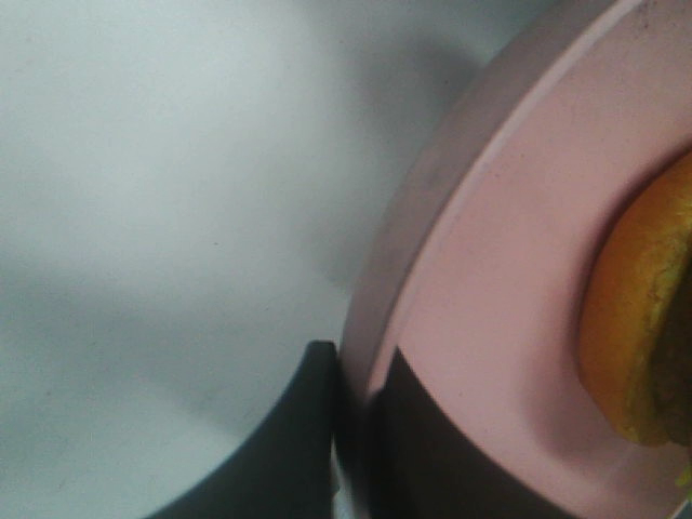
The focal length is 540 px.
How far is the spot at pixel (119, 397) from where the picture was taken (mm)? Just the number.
217

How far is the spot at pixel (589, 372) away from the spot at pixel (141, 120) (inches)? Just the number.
6.2

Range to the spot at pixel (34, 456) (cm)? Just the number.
20.7

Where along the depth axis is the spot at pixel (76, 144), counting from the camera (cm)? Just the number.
17.8

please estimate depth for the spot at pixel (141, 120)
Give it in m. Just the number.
0.186

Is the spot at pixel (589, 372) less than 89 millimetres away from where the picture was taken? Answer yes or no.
no

